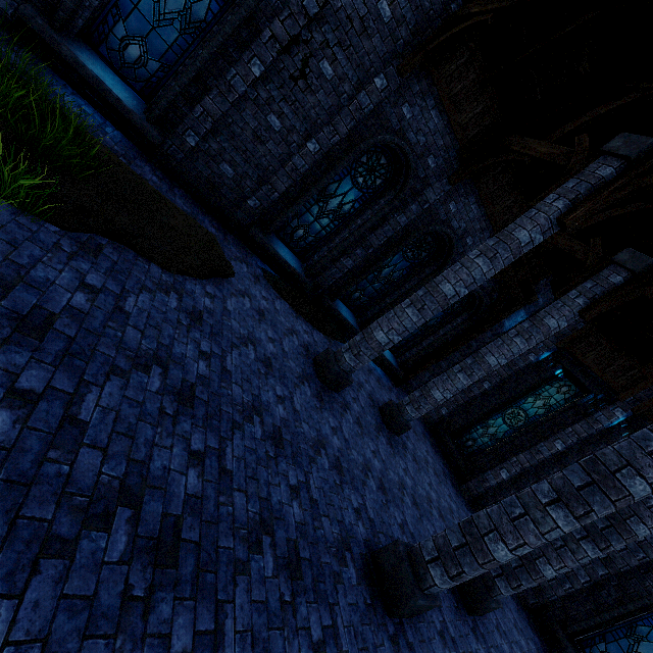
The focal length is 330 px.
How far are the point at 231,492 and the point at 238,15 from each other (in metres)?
7.73

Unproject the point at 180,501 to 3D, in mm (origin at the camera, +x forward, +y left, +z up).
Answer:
(2834, 1271, -1519)

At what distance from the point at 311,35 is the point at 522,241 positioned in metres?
5.78

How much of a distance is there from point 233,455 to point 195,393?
0.84 metres

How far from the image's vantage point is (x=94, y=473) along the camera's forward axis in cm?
242

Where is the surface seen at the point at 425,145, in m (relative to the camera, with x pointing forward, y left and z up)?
(8.27, -2.52, 4.59)

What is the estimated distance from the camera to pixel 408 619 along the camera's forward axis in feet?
14.5

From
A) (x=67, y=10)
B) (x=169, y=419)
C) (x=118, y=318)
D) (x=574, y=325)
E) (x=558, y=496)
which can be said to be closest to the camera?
(x=169, y=419)

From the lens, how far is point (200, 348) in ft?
14.5

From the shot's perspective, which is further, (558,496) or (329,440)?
(329,440)

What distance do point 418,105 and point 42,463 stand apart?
9.18 metres

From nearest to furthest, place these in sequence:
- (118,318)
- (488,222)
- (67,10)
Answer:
(118,318), (67,10), (488,222)

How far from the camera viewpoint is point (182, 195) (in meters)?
7.35

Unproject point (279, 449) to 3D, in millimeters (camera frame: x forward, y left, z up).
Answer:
(4441, 645, -1672)

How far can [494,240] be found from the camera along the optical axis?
638 cm

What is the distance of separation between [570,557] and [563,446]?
5.77 meters

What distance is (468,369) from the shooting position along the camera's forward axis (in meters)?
8.51

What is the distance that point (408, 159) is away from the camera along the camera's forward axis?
26.7 feet

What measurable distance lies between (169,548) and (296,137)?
25.8 feet

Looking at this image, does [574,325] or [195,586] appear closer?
[195,586]

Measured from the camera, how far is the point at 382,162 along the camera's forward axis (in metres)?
8.68

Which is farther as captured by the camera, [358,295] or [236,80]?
[358,295]

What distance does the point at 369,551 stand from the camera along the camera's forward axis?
469 centimetres
